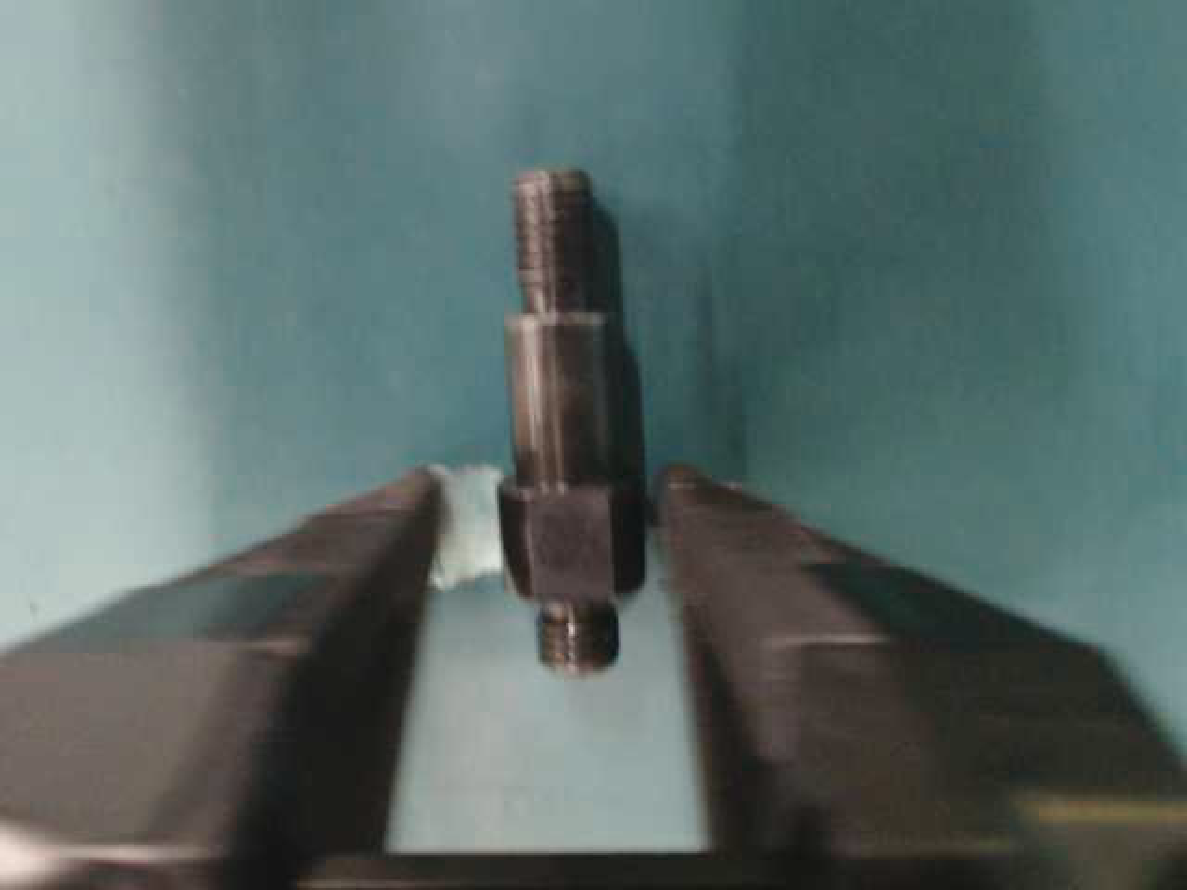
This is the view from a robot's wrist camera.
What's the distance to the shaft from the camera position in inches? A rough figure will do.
7 in

